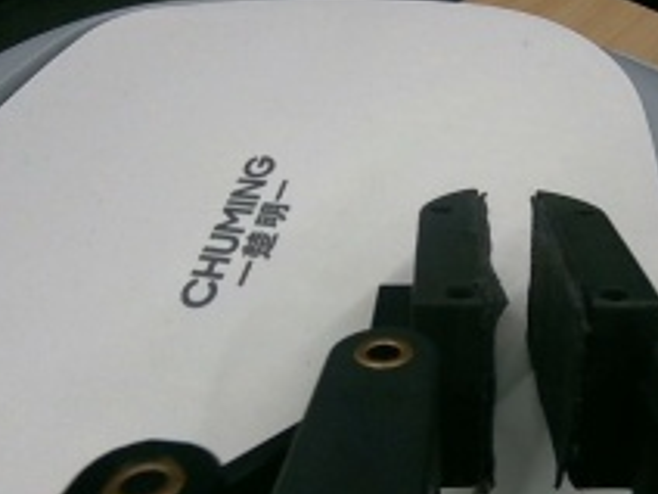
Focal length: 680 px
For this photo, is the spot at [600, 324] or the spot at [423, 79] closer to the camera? the spot at [600, 324]
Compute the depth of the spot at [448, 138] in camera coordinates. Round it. about 14 centimetres
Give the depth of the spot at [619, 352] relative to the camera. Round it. about 8 centimetres
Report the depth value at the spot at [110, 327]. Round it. about 12 centimetres
